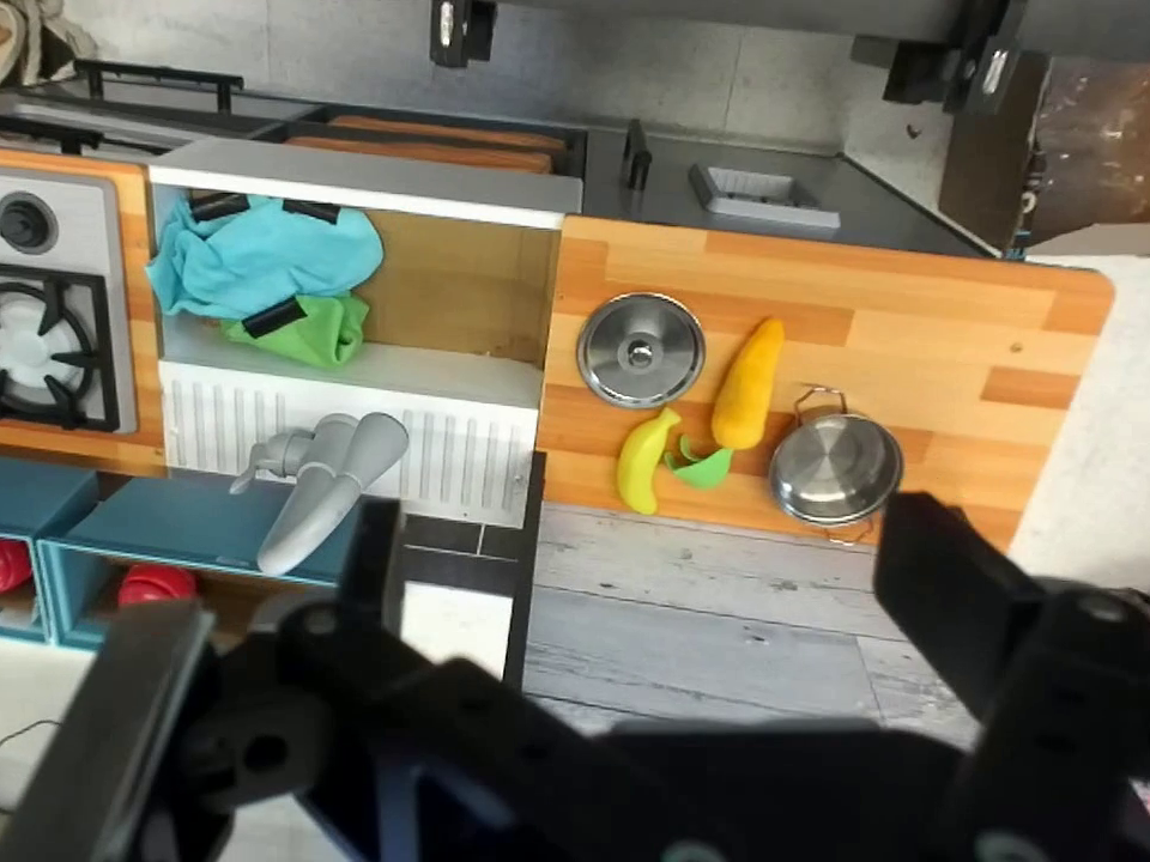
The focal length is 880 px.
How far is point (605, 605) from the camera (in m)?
0.629
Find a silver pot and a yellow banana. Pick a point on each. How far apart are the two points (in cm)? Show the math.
Silver pot: at (837, 466), depth ≈ 68.0 cm
Yellow banana: at (643, 460), depth ≈ 71.0 cm
Offset in the image plane ≈ 14.5 cm
Depth offset = 71.0 - 68.0 = 3.0 cm
Total distance = √(offset in the image plane² + depth offset²) = √(14.5² + 3.0²) = 14.8 cm
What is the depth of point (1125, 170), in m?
1.014
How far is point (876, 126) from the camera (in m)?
1.102
